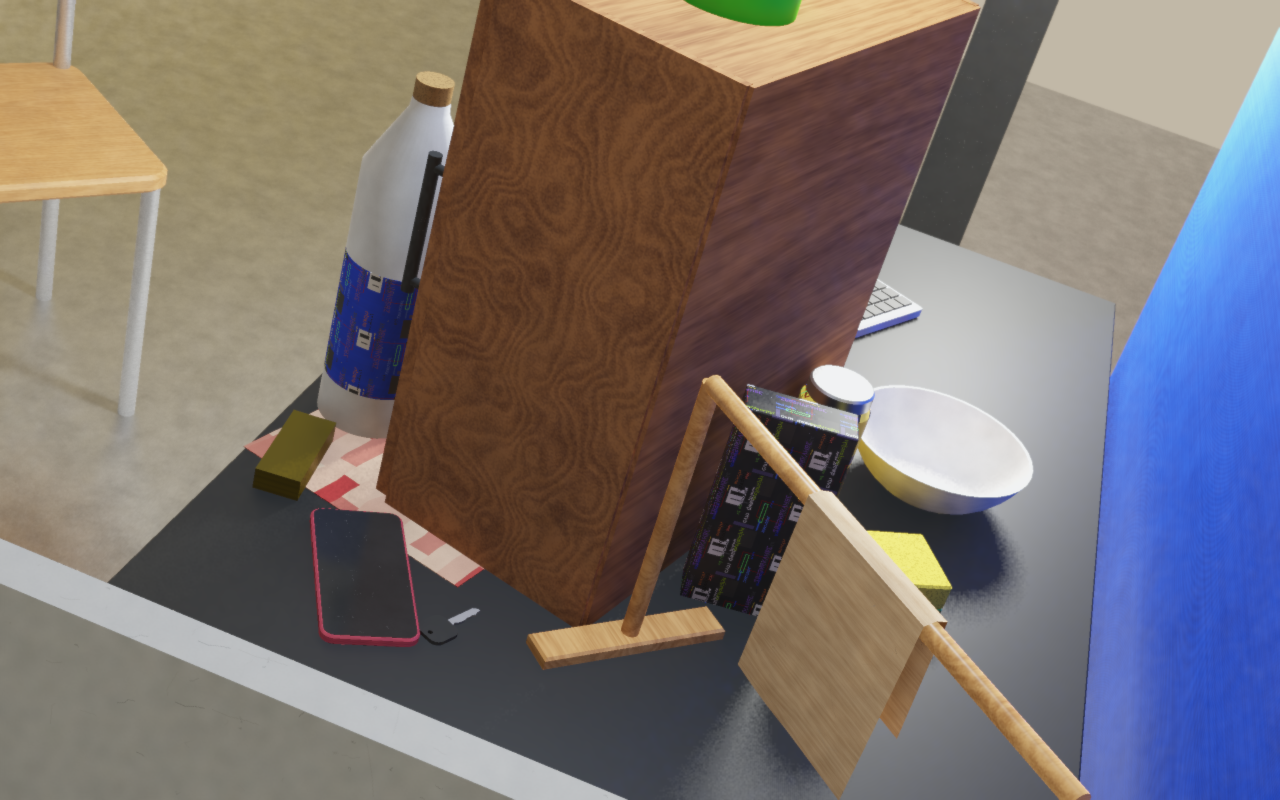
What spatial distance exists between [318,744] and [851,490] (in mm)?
1009

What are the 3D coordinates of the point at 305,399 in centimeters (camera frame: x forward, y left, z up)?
(141.1, 28.9, 0.0)

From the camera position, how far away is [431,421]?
49.58 inches

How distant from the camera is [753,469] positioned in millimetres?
1248

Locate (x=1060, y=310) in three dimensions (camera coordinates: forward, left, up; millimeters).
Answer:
(1979, -509, 108)

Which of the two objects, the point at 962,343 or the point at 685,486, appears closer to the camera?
the point at 685,486

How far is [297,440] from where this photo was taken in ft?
4.35

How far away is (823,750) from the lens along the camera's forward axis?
1.02 m

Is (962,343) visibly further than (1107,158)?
No

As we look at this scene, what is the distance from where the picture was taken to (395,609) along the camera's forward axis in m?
1.20

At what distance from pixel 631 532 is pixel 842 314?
1.003 feet

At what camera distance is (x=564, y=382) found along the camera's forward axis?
117.4 centimetres

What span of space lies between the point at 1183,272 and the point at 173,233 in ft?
7.05

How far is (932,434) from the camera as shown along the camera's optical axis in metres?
1.60

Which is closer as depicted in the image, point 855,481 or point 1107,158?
point 855,481

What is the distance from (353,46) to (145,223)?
1.93 meters

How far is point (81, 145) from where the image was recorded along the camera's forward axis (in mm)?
2554
